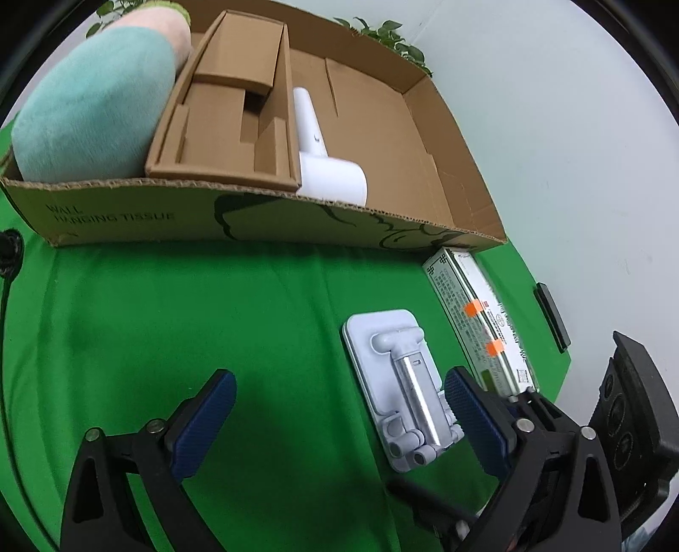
spatial distance the white phone stand at (x=403, y=389) to the surface at (x=209, y=224) ... 0.15m.
the white phone stand at (x=403, y=389) depth estimate ... 0.15m.
depth reading for the surface at (x=209, y=224) ... 0.13m.
nearer of the surface at (x=454, y=133) and the surface at (x=332, y=262) ... The surface at (x=332, y=262).
